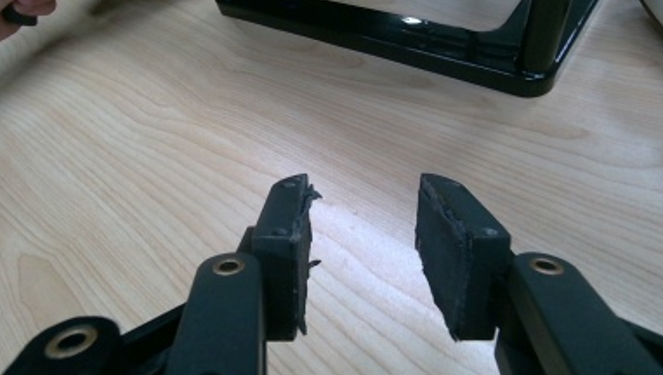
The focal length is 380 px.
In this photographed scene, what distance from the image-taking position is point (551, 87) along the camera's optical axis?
0.197m

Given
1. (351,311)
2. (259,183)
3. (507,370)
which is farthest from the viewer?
(259,183)

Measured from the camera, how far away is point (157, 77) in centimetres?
29.7

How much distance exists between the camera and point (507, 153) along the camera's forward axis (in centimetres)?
18.5

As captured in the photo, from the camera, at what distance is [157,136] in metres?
0.258

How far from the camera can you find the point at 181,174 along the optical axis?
0.233 metres

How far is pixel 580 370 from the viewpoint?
0.158 feet

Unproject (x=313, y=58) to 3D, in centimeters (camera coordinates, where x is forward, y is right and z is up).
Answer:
(26.1, -1.2, 9.0)

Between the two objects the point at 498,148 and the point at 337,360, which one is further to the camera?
the point at 498,148

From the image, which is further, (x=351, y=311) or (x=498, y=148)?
(x=498, y=148)

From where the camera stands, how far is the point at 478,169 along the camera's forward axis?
0.606 feet

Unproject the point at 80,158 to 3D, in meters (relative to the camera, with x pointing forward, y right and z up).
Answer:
(0.266, -0.177, 0.020)

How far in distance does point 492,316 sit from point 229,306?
5.2cm

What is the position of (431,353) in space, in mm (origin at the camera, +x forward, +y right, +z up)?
(147, 39, -65)

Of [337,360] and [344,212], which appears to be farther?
[344,212]

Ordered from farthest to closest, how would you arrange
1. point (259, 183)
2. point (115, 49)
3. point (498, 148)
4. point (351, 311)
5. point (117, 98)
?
point (115, 49) → point (117, 98) → point (259, 183) → point (498, 148) → point (351, 311)

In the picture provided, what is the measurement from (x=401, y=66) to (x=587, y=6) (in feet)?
0.348

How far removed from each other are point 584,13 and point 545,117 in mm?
70

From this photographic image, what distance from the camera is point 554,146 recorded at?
0.593 ft

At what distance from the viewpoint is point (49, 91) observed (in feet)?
1.069

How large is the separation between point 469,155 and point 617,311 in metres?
0.089

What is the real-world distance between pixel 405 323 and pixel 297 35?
0.217 m

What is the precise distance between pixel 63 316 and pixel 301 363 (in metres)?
0.135
